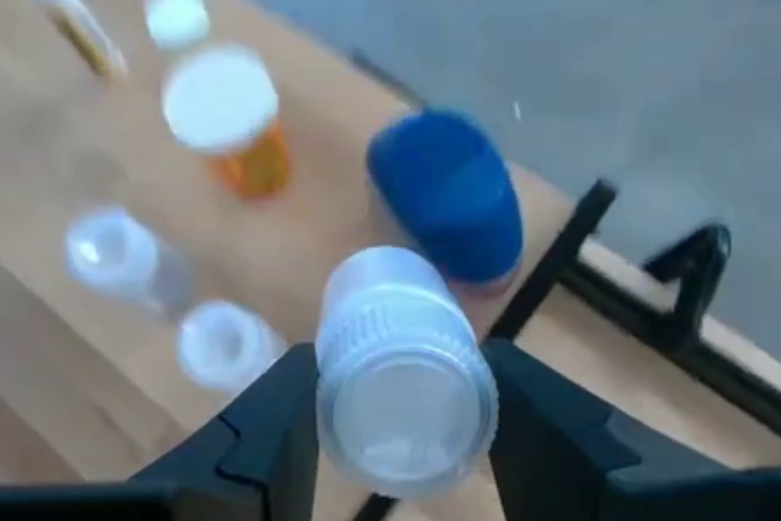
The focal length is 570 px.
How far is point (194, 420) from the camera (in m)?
0.261
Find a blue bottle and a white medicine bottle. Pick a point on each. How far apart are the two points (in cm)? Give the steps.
Blue bottle: pixel (447, 190), depth ≈ 18.2 cm
White medicine bottle: pixel (401, 382), depth ≈ 9.1 cm
Difference in the image plane ≈ 5.0 cm
Depth difference = 18.2 - 9.1 = 9.1 cm
Distance = √(difference in the image plane² + depth difference²) = √(5.0² + 9.1²) = 10.4 cm
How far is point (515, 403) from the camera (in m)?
0.083
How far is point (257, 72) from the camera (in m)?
0.230
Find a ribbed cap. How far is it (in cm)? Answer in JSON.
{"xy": [400, 331], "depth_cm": 9.3}
